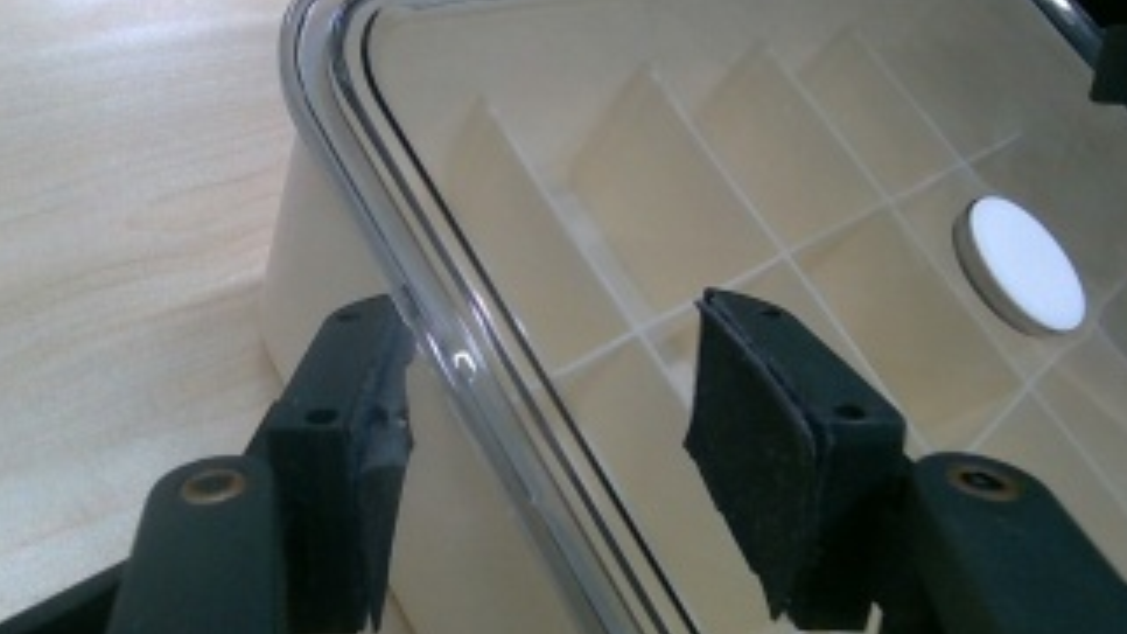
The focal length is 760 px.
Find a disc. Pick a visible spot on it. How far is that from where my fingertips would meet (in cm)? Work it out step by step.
Where the fingertips would meet: at (544, 355), depth ≈ 11.4 cm
Disc: at (1020, 257), depth ≈ 21.9 cm
Ahead = object depth - fingertip depth = 21.9 - 11.4 = 10.5 cm
Right of the fingertips ≈ 14.8 cm
Down from the fingertips ≈ -2.1 cm
Total distance = sqrt(ahead^2 + right^2 + down^2) = sqrt(10.5^2 + 14.8^2 + (-2.1)^2) = 18.3 cm
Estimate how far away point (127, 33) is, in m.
0.202
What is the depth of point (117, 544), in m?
0.146
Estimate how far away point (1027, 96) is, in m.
0.261
